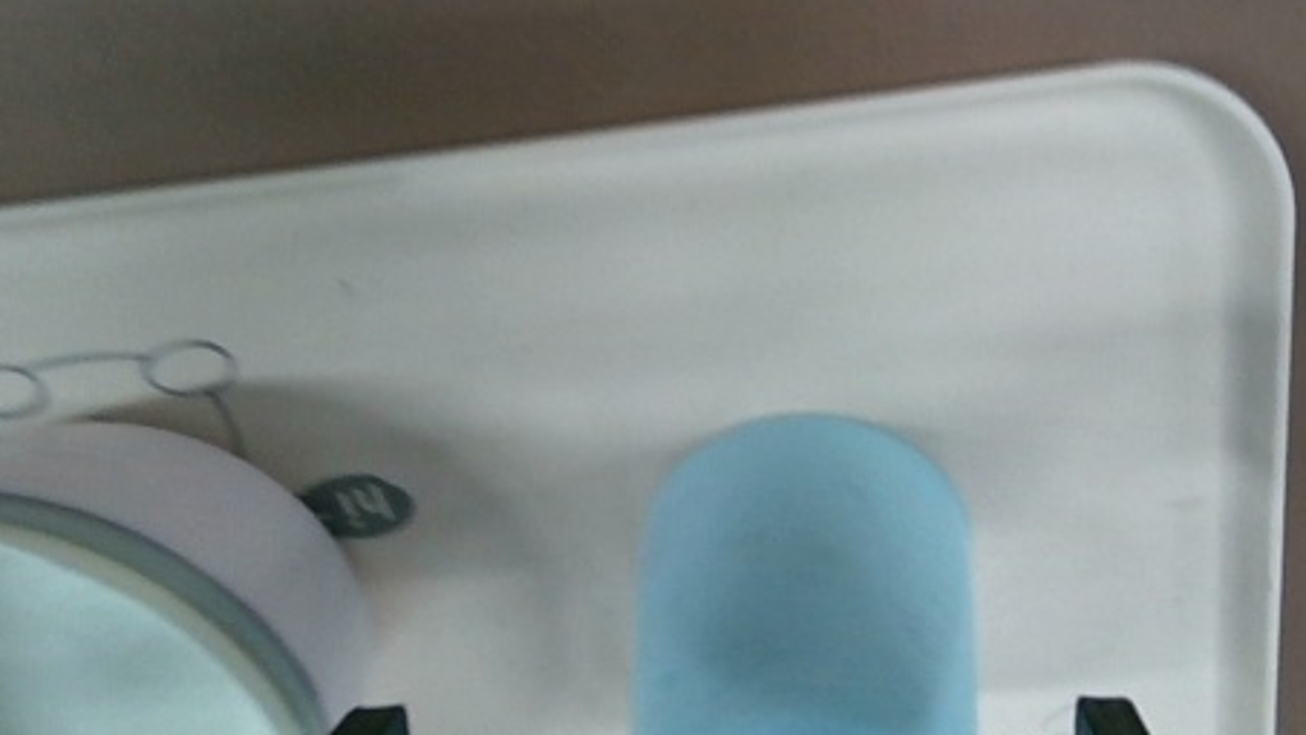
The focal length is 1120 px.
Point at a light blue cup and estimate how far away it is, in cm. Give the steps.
Pixel: (805, 649)
Opposite edges: (635, 694), (973, 694)
Size in the image = 973 - 635 = 338 px
True size ≈ 5.9 cm
Distance from the camera = focal length * true size / size in the image = 1120 * 5.9 / 338 = 19.6 cm
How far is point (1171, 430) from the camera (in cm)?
24.2
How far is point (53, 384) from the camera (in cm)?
23.2
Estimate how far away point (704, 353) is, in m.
0.233
